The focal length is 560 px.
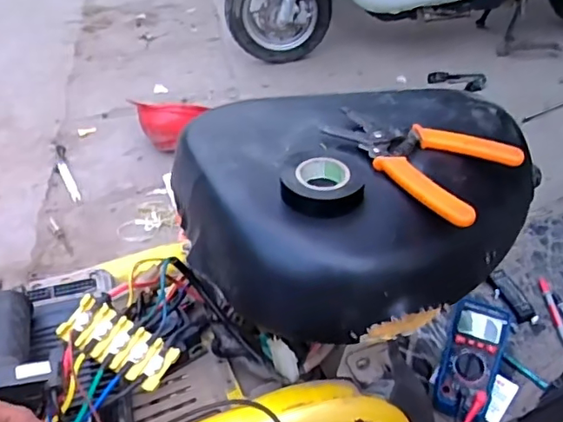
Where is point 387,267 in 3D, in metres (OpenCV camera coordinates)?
(0.073, 0.039, 0.383)

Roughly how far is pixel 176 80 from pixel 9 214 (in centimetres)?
73.7

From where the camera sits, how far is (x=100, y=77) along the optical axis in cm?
207.0

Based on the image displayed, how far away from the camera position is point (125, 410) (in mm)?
483

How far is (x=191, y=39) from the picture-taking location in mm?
2203

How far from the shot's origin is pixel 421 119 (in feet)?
1.528

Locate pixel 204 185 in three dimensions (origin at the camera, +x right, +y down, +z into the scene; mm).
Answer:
(-57, -19, 433)

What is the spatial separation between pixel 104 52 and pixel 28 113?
41.8 centimetres

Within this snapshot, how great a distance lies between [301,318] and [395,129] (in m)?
0.171

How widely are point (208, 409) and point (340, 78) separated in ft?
5.054

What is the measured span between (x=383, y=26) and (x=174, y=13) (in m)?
1.020

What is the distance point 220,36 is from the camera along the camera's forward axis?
2.178 metres

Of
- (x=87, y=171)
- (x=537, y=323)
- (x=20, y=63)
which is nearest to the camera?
(x=537, y=323)

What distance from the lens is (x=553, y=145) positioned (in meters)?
1.243

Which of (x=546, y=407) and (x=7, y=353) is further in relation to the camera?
(x=546, y=407)

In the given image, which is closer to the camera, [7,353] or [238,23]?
[7,353]

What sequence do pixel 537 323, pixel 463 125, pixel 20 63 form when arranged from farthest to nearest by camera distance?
1. pixel 20 63
2. pixel 537 323
3. pixel 463 125

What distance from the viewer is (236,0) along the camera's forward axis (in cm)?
184.3

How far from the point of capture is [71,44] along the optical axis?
2293 mm

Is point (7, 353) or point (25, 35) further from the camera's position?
point (25, 35)

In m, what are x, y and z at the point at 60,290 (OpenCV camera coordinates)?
(-0.199, 0.072, 0.531)

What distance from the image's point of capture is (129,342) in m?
0.434

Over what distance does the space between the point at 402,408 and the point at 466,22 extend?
1685 mm
